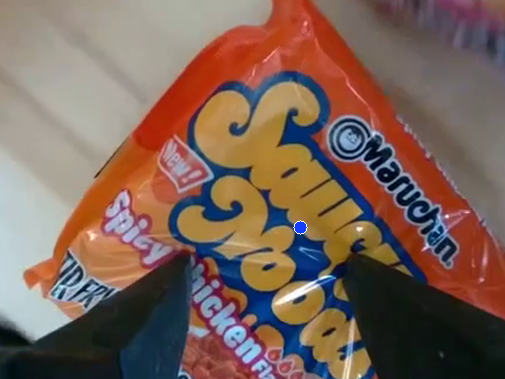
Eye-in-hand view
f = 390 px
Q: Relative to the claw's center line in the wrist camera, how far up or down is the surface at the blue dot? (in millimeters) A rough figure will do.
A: Up by 15mm.
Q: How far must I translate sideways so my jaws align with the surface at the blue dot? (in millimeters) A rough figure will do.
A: Right by 4mm.
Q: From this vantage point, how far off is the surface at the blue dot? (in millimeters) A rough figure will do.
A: 99mm.
